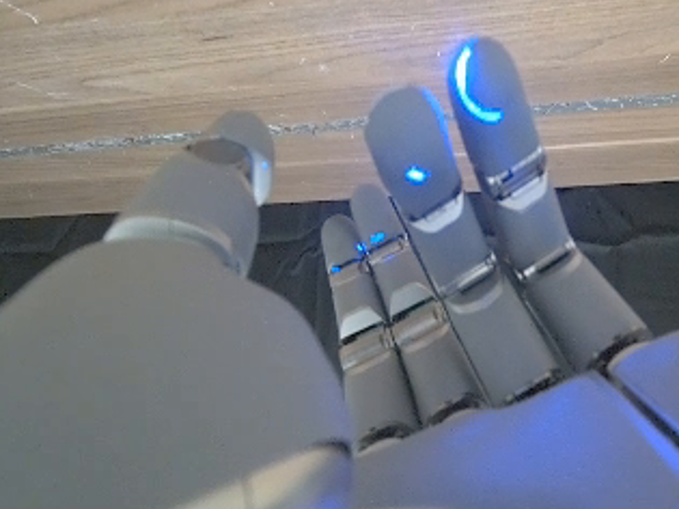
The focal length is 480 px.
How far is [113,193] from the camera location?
654mm

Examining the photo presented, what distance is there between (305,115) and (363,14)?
142mm

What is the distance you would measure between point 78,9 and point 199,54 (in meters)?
0.057

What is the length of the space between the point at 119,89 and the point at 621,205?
0.529 meters

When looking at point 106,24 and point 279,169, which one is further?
point 279,169

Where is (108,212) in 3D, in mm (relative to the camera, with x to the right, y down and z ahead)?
(-310, -50, 775)

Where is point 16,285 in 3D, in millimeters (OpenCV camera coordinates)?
(-462, 48, 838)

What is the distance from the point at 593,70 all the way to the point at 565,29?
54 mm

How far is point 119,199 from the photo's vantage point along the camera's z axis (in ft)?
2.263

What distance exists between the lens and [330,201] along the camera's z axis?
673 millimetres

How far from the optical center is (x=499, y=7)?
0.237 m

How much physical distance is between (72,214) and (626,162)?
742 millimetres

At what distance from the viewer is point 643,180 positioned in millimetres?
527

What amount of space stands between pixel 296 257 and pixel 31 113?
0.333 m

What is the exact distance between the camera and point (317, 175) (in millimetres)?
556

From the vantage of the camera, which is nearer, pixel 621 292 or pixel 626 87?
pixel 626 87

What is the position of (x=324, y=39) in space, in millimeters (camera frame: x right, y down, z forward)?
(-5, -107, 282)

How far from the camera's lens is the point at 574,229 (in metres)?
0.573

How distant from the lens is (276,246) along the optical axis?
0.703 metres

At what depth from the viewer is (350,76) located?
0.321m
